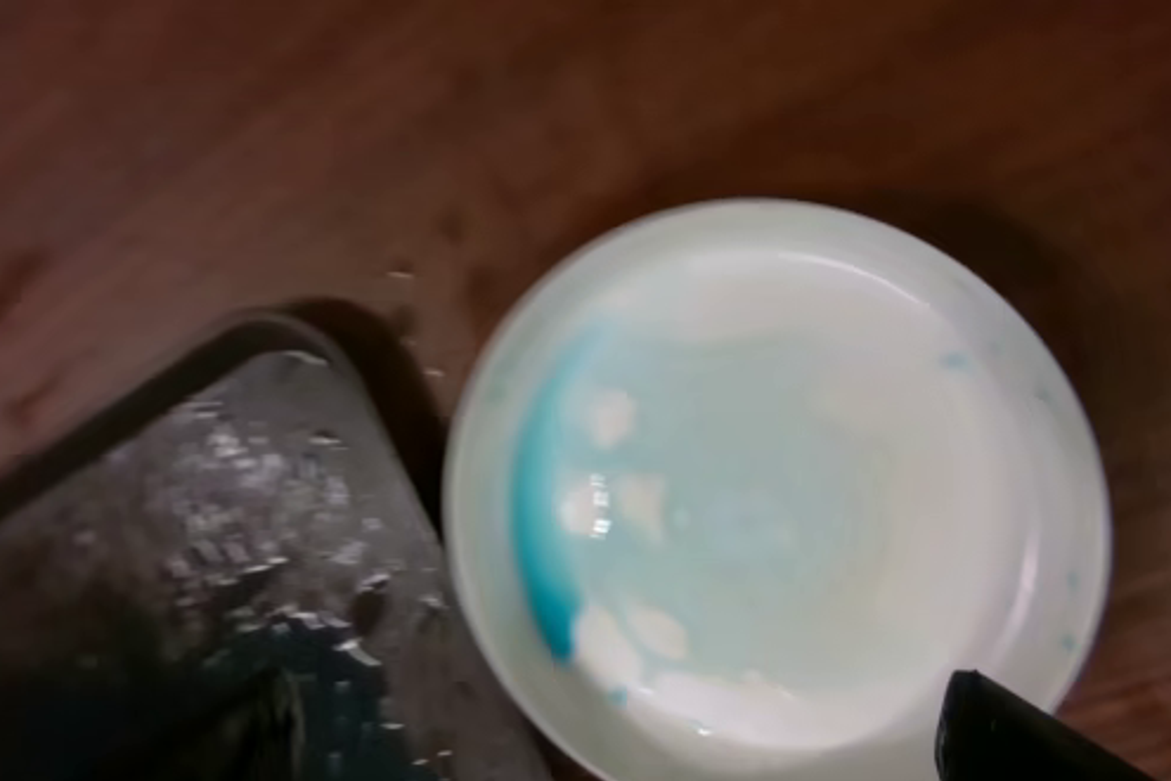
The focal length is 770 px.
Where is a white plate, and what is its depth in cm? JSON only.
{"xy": [781, 512], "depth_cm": 24.1}
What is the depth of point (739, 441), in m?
0.241
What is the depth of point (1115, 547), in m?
0.219
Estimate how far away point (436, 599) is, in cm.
27.9
